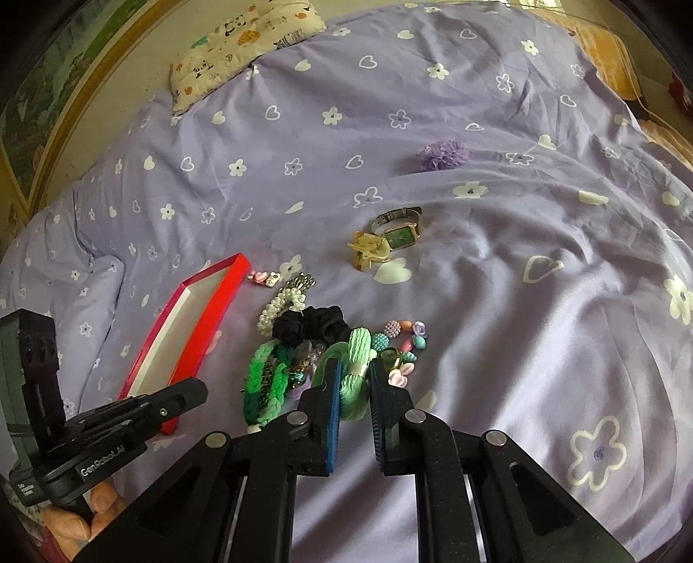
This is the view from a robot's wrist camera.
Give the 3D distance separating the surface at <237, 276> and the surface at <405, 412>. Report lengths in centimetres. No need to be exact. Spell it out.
Thirty-five centimetres.
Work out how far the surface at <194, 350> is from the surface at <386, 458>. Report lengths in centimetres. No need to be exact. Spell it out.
Thirty centimetres.
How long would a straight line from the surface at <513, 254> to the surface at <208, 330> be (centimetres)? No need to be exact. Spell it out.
Thirty-five centimetres.
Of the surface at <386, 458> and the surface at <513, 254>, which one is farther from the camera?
The surface at <513, 254>.
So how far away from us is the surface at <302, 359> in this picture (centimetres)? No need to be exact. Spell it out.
Twenty centimetres.
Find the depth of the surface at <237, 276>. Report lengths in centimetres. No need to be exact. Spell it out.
Thirty-seven centimetres.
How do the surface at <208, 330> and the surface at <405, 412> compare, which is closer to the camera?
The surface at <405, 412>.
